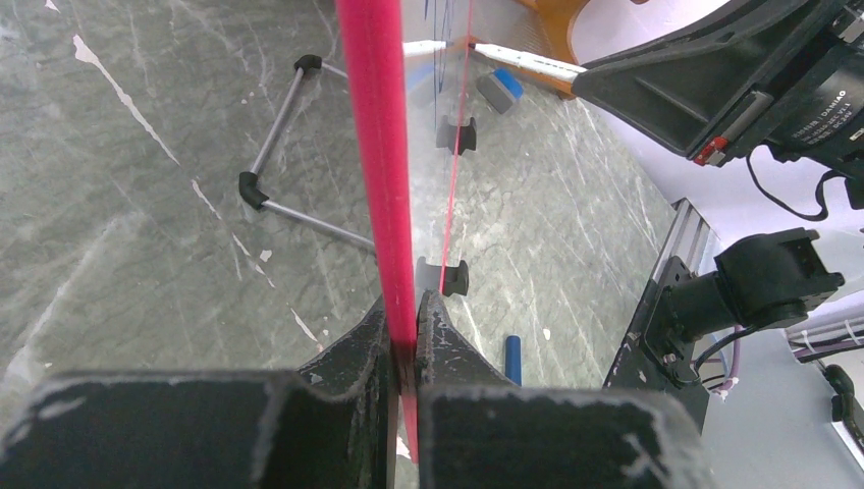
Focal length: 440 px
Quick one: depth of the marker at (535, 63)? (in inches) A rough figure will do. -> 11 in.
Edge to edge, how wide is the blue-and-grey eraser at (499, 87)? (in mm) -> 44 mm.
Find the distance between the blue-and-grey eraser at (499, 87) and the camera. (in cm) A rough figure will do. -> 49 cm.
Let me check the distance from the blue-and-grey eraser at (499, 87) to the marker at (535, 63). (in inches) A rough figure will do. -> 9 in.
